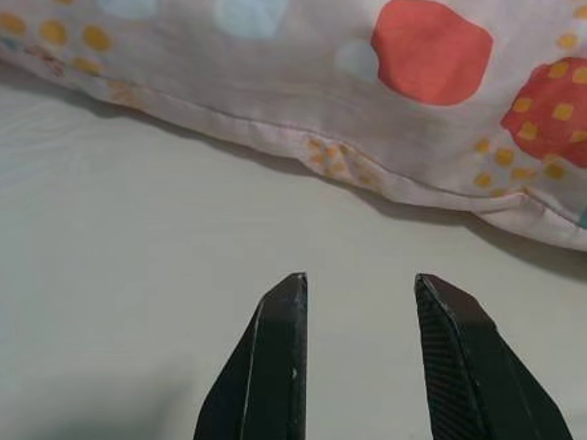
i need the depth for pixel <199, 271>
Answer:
0.319 metres
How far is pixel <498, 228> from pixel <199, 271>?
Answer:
0.189 metres
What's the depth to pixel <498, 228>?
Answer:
0.336 metres
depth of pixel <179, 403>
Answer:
0.286 metres
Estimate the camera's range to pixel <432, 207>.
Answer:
0.340 metres
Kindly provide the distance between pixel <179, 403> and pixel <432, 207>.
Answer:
0.191 metres
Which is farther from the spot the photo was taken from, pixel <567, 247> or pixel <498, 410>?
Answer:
pixel <567, 247>
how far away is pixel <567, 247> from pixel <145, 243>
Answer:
0.250 metres
